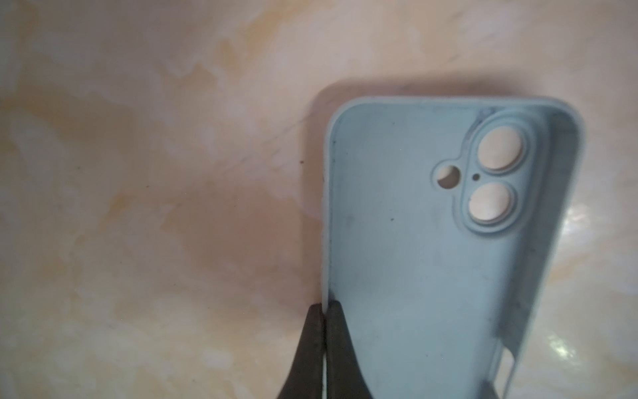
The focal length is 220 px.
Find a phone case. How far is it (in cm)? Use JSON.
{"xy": [414, 259], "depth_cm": 8.8}
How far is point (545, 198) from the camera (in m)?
0.077
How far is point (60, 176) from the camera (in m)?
0.104
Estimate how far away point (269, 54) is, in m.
0.079
